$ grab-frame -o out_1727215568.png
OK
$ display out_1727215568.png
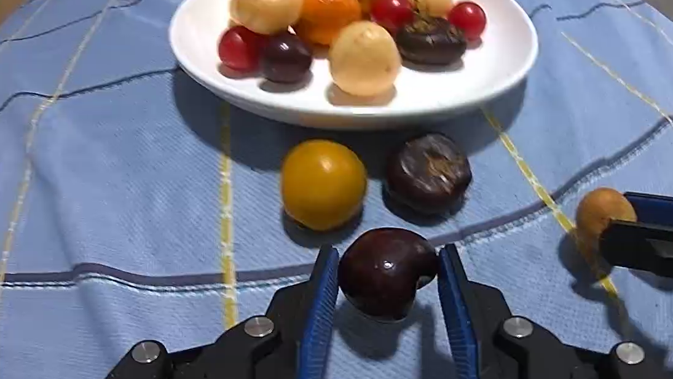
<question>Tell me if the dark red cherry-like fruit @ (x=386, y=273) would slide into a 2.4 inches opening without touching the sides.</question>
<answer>Yes.</answer>
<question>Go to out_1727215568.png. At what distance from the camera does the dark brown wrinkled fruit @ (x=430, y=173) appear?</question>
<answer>6.6 inches.</answer>
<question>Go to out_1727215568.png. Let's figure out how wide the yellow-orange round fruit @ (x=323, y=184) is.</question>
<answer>1.4 inches.</answer>
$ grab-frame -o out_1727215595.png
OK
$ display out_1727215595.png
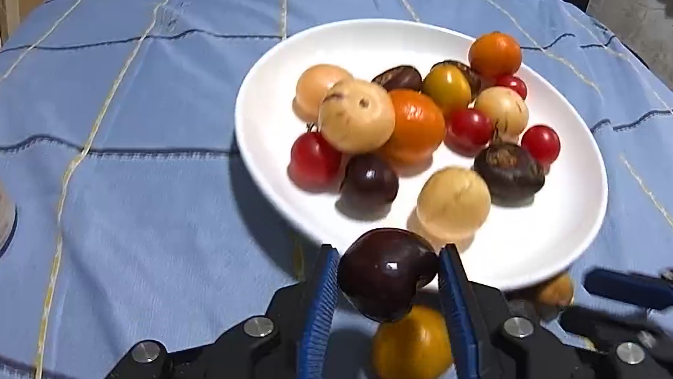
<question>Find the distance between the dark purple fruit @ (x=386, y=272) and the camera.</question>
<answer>4.3 inches.</answer>
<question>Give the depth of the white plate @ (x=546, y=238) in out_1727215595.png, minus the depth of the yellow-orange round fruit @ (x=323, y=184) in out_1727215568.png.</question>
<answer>2.8 inches.</answer>
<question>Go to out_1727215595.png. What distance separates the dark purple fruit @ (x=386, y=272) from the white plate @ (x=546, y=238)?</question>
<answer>5.8 inches.</answer>
